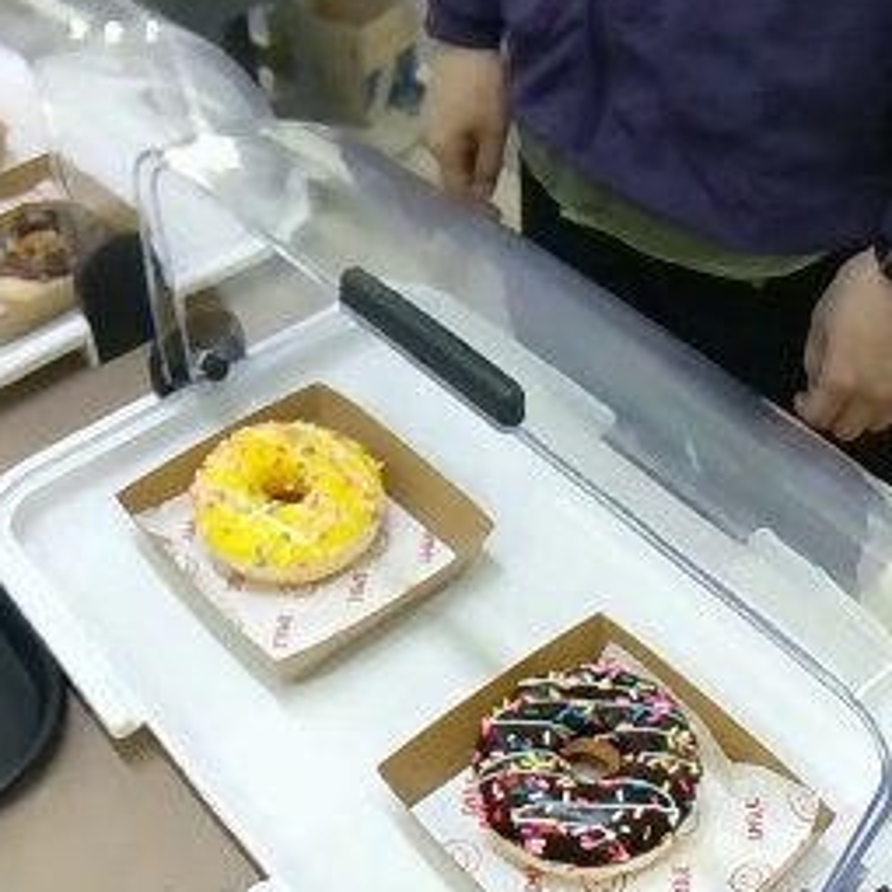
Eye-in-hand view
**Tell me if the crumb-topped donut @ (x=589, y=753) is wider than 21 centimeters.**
No.

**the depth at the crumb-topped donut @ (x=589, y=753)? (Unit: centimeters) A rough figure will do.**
50 centimeters.

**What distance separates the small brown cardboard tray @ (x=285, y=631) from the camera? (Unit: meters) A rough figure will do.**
0.58 meters.

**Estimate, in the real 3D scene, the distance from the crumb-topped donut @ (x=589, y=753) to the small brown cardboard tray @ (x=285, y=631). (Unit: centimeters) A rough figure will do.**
16 centimeters.

